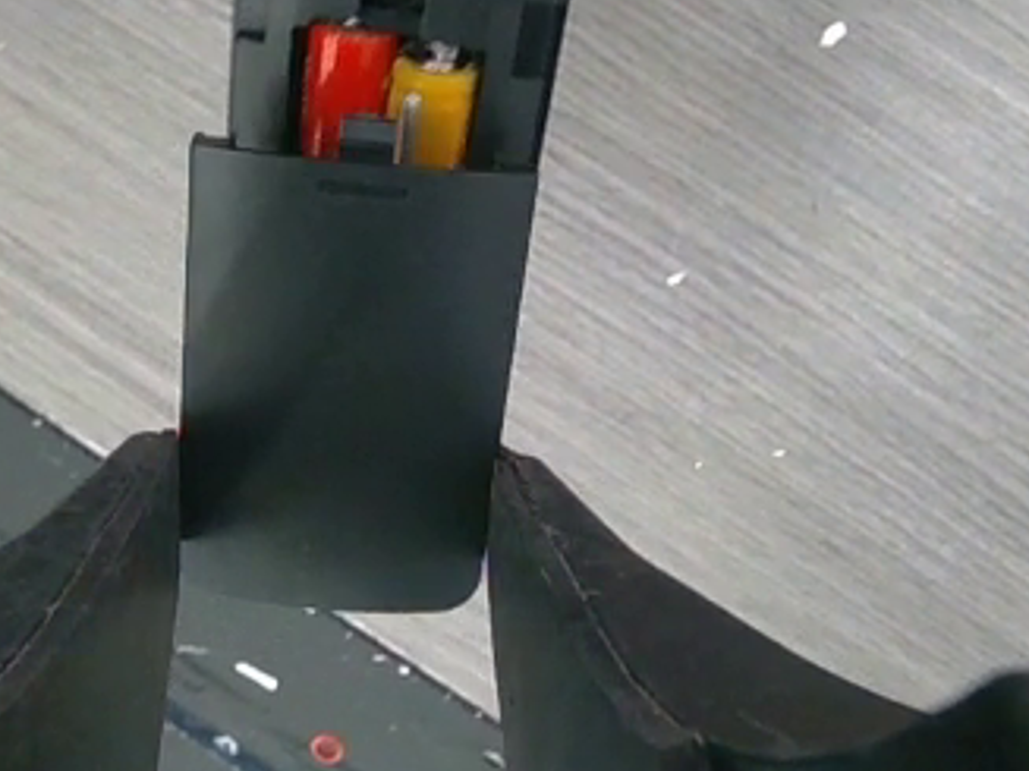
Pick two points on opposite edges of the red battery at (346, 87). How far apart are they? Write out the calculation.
True span ≈ 1.4 cm
Endpoints: (335, 154), (357, 27)
Apparent span = √((357 − 335)² + (154 − 27)²) = 129 px
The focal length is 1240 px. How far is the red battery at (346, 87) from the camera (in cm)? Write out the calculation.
Distance from the camera = focal length × true span / apparent span = 1240 × 1.4 / 129 = 13.5 cm
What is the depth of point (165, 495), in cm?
12.7
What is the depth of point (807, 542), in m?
0.295
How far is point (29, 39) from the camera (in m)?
0.297
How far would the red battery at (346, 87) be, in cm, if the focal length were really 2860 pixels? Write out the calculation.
Distance from the camera = focal length × true span / apparent span = 2860 × 1.4 / 129 = 31.0 cm
